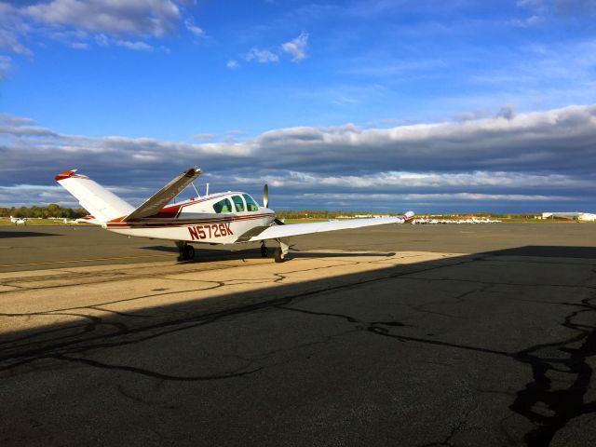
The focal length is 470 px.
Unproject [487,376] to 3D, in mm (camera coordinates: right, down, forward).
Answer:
(2082, 1683, 5191)

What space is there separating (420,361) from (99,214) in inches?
524

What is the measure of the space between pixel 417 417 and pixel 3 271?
15.1 metres

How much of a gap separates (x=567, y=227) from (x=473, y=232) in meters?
26.3

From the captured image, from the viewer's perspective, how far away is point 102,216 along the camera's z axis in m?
15.9

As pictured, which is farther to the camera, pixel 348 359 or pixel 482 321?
pixel 482 321

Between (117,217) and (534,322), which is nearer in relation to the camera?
(534,322)

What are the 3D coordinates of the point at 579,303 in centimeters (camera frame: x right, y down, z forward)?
(587, 166, 984)

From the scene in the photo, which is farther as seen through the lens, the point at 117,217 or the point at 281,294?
the point at 117,217

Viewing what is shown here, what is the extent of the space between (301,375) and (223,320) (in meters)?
3.03

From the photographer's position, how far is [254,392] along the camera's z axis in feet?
15.4

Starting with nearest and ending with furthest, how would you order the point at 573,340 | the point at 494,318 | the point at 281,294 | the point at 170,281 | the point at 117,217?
the point at 573,340 < the point at 494,318 < the point at 281,294 < the point at 170,281 < the point at 117,217

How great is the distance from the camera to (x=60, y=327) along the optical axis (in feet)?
24.2

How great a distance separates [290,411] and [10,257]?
19.4m

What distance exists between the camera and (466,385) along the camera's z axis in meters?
4.92

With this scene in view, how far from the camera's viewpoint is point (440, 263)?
1795 cm

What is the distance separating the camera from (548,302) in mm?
9875

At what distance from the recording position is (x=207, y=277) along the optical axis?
45.1ft

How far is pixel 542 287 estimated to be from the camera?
1194 centimetres

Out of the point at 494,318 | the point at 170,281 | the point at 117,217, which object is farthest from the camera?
the point at 117,217

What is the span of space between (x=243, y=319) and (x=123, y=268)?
30.7 feet

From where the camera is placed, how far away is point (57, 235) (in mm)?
38375

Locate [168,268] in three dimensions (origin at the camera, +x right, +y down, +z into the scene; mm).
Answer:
(-4394, 1528, 15984)
